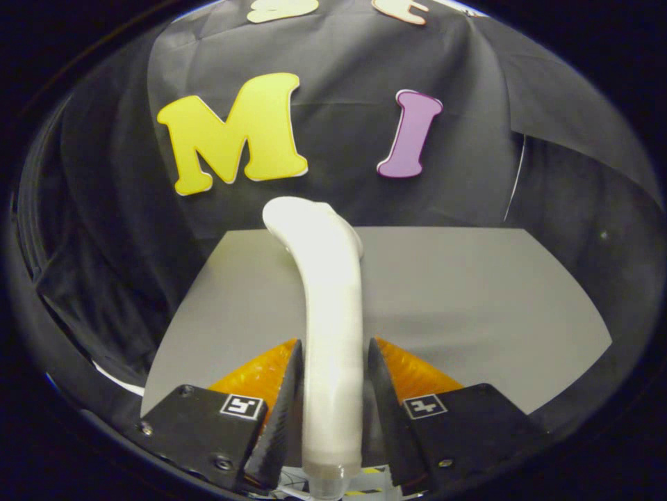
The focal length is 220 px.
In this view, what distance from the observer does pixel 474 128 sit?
459 mm

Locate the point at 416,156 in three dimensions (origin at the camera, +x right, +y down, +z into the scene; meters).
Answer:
(0.242, -0.319, 0.572)

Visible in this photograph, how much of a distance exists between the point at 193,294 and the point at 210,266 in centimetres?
5.5

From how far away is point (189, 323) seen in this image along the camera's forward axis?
0.16 m

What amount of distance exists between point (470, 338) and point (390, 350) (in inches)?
3.30

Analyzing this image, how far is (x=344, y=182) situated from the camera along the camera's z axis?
59.5 centimetres

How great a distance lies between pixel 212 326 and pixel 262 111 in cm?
50.5

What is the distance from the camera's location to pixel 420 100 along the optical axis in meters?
0.43

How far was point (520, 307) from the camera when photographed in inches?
6.39

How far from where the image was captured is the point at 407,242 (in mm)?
276

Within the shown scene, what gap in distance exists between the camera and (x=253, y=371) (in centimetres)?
9.3

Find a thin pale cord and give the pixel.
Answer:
(517, 174)

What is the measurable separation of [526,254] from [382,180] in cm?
46.3

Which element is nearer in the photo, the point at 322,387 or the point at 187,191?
the point at 322,387

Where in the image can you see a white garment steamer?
[327,313]

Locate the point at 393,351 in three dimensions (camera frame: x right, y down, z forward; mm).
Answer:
(35, 68, 117)

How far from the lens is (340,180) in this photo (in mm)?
587

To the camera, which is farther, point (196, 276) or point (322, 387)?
point (196, 276)

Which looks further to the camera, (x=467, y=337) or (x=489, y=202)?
(x=489, y=202)
